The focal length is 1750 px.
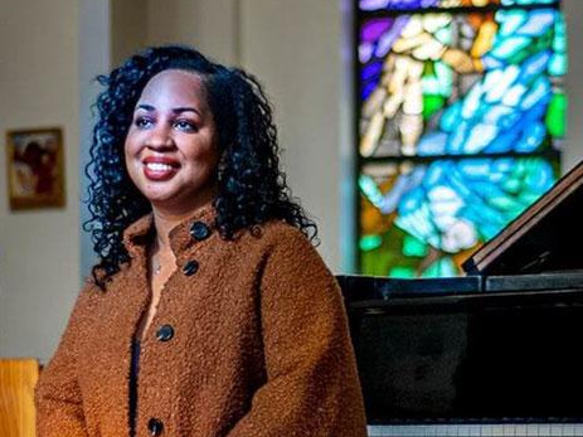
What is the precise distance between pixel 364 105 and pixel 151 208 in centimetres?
812

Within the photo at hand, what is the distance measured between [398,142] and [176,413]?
8373 millimetres

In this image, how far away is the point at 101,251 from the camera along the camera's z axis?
2679 mm

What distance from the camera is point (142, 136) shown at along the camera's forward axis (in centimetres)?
254

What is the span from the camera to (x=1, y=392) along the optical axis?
532 cm

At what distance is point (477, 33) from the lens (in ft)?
35.0

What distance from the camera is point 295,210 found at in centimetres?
260

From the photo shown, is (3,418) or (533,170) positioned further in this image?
(533,170)

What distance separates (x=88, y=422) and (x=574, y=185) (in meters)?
1.60

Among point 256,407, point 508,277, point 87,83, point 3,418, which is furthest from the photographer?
point 87,83

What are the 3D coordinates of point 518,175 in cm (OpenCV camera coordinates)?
(135, -25, 1039)

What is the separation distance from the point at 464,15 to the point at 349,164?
117cm

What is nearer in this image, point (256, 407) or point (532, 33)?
point (256, 407)

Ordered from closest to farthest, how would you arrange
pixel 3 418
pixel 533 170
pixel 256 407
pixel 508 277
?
pixel 256 407 → pixel 508 277 → pixel 3 418 → pixel 533 170

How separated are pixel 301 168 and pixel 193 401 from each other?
7.99m

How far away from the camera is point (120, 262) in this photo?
2.62 meters

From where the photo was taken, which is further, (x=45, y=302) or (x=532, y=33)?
(x=532, y=33)

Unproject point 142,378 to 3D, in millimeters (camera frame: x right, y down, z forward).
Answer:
(-204, 220, 2417)

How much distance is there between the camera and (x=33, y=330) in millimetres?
8719

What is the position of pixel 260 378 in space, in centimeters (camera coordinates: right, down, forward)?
(-4, 22, 244)

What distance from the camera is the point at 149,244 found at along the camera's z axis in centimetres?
260

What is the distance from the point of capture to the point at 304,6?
10.6 meters

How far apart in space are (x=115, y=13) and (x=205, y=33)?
2.19 ft
